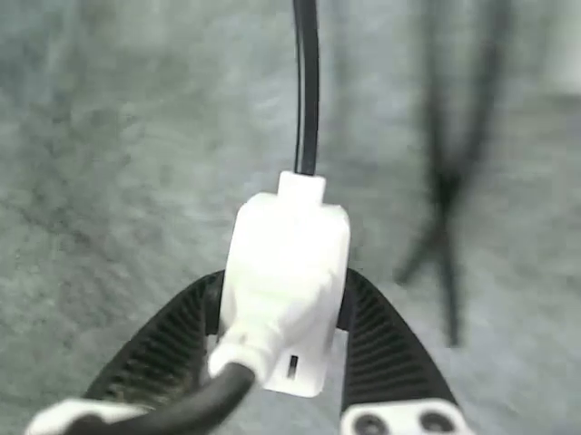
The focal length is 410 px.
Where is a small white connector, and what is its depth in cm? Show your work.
Pixel: (289, 248)
Edge pixels: (226, 269), (342, 293)
Span in the image = √((342 − 226)² + (293 − 269)²) = 118 px
Actual span ≈ 3.3 cm
Distance = focal length × actual span ÷ span in the image = 410 × 3.3 ÷ 118 = 11.5 cm
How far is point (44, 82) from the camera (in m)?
0.137
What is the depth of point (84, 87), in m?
0.137
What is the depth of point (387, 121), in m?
0.138
